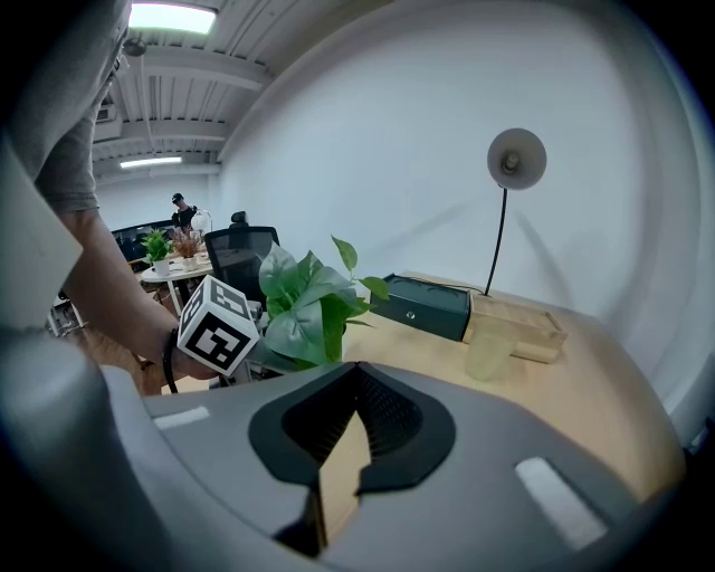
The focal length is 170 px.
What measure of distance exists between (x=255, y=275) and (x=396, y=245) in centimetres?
85.6

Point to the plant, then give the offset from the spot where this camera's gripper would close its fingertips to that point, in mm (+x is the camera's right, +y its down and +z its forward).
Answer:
(307, 307), offset (-39, -30, 44)

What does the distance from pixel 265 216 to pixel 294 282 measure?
1927mm

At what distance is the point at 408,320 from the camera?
1.285ft

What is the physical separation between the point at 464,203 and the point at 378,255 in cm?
52.1

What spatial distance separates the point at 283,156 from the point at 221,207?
2.709 m

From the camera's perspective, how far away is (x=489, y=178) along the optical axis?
54.1cm

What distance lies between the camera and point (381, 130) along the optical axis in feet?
2.428

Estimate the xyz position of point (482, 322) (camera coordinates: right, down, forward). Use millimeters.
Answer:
(212, 68, 247)

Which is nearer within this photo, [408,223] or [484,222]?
[484,222]

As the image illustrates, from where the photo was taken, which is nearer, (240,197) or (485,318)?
(485,318)

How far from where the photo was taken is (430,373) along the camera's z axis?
25.9 centimetres

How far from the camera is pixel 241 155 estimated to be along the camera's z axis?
182.7 cm

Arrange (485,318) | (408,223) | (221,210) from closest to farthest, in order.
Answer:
1. (485,318)
2. (408,223)
3. (221,210)

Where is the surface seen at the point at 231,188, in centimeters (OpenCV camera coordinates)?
(-215.0, -161.4, 225.5)

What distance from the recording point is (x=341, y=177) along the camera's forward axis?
0.977 m

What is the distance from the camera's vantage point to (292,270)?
18.9 cm

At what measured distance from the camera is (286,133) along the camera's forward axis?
1.180 m
